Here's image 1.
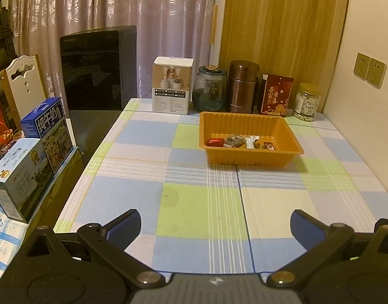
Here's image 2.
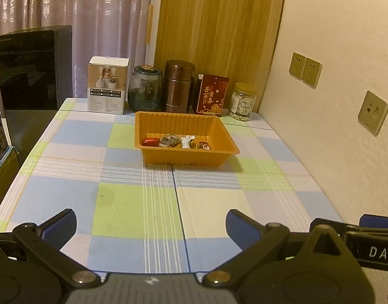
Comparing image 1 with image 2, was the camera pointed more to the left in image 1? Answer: yes
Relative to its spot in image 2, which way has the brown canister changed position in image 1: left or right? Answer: right
